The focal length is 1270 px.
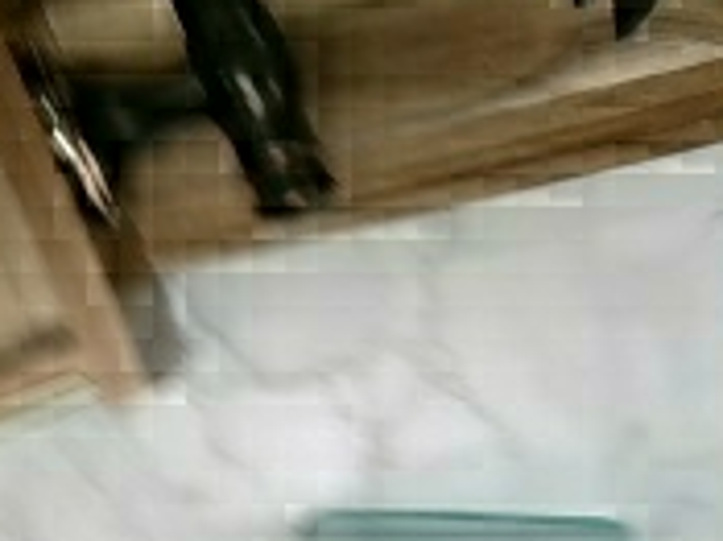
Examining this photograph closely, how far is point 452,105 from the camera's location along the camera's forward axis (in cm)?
40.7

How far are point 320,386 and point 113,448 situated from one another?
0.228ft

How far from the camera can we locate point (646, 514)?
0.417m

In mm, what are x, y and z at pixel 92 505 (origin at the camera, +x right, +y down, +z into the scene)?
(-87, 76, 414)

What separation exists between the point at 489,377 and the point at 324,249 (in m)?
0.068

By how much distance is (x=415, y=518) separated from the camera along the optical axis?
0.411 m

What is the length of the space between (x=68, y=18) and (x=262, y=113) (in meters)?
0.102

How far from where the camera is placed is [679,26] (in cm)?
40.7

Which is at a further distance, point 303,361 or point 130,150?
point 303,361

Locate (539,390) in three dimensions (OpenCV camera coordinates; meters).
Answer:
(0.058, 0.039, 0.417)

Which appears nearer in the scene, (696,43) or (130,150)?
(130,150)

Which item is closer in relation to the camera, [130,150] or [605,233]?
[130,150]

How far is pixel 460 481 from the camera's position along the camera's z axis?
41.6 centimetres

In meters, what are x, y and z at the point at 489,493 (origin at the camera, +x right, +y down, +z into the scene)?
(0.042, 0.072, 0.416)

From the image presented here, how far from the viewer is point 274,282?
41.6cm

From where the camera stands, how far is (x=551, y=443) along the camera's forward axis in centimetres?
41.7

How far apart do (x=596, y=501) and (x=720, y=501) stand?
40 millimetres

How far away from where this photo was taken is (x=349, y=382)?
0.416 m

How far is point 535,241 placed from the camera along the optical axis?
0.416m

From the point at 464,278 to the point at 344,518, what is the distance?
3.39 inches

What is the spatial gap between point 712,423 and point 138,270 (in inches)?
7.51
